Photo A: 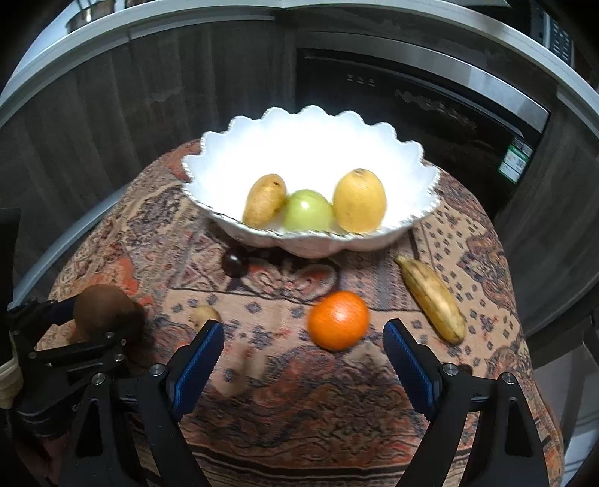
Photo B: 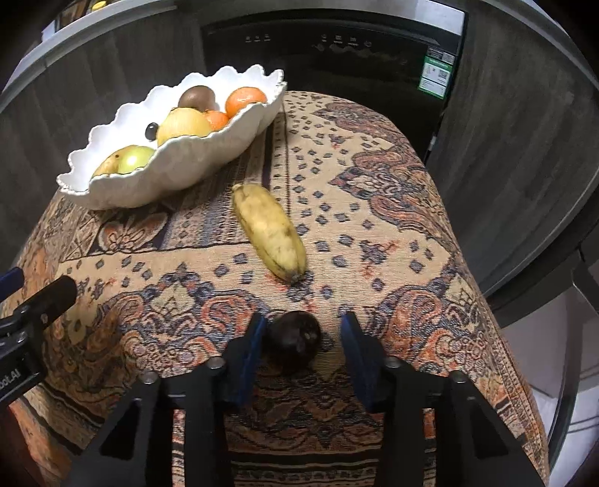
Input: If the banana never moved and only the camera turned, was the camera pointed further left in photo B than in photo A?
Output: No
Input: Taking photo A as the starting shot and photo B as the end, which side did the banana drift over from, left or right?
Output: Right
